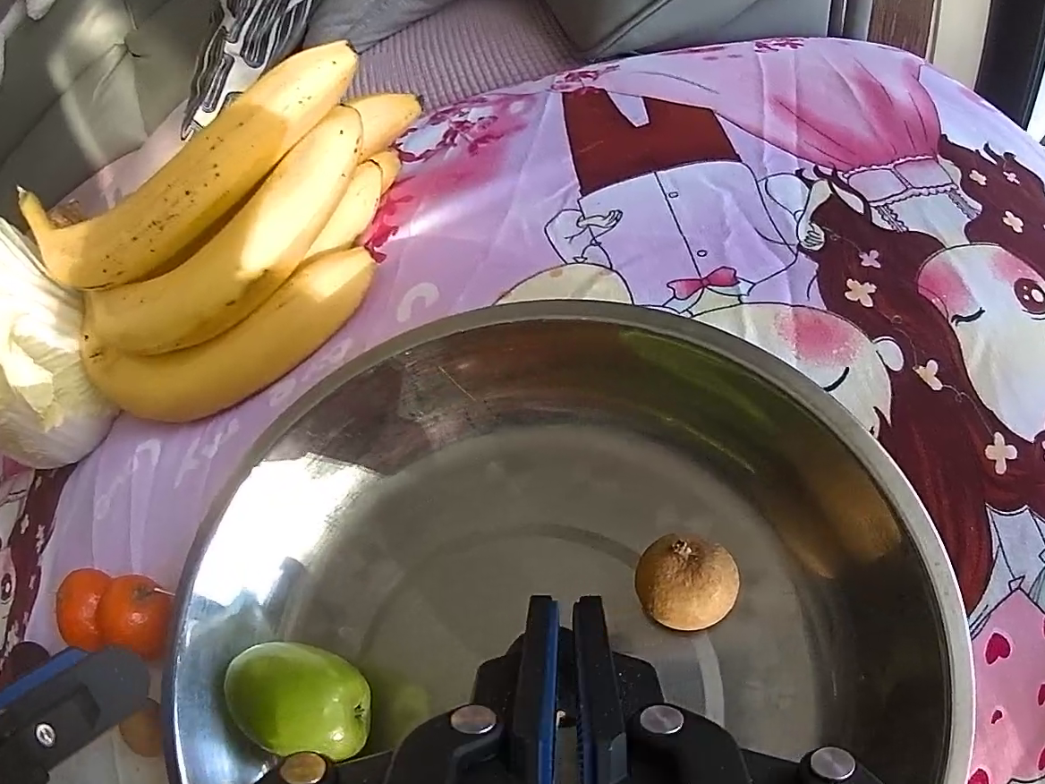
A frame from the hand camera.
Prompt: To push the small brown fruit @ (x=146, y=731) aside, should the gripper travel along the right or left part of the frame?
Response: left

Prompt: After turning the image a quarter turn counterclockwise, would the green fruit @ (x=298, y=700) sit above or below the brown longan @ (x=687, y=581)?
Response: below

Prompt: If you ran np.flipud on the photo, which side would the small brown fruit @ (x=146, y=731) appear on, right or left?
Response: left

